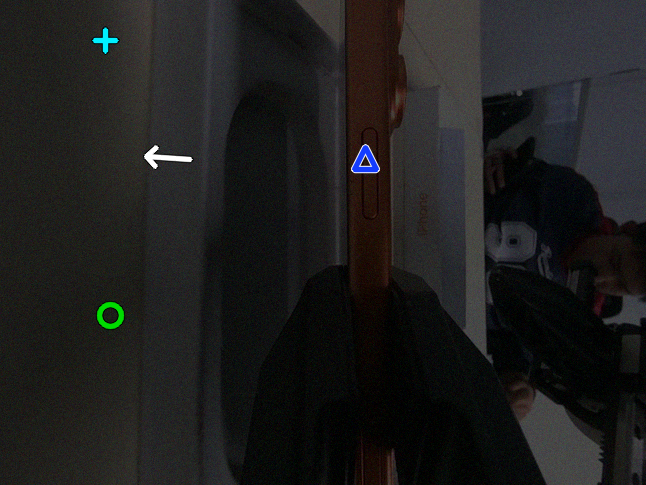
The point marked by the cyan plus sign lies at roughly 0.096 meters from the camera.
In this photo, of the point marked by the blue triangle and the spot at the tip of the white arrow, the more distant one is the spot at the tip of the white arrow.
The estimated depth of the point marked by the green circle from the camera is 0.096 meters.
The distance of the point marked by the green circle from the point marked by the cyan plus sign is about 0.067 meters.
